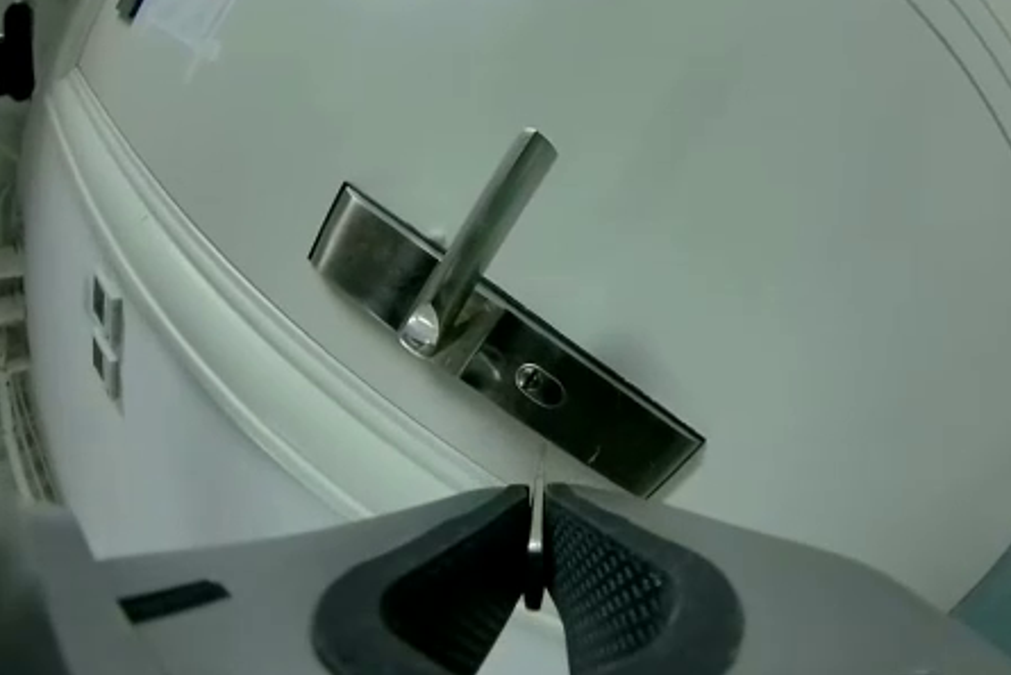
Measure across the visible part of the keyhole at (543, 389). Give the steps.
Actual span ≈ 4.0 cm
Edges: (516, 369), (561, 403)
Span in pixels = √((561 - 516)² + (403 - 369)²) = 56 px
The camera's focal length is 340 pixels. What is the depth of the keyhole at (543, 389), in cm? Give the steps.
Distance = focal length · actual span / span in pixels = 340 · 4.0 / 56 = 24.3 cm
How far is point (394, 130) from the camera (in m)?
0.217
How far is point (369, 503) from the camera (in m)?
0.256
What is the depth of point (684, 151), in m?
0.202
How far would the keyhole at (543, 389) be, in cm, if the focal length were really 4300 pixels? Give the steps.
Distance = focal length · actual span / span in pixels = 4300 · 4.0 / 56 = 307.1 cm
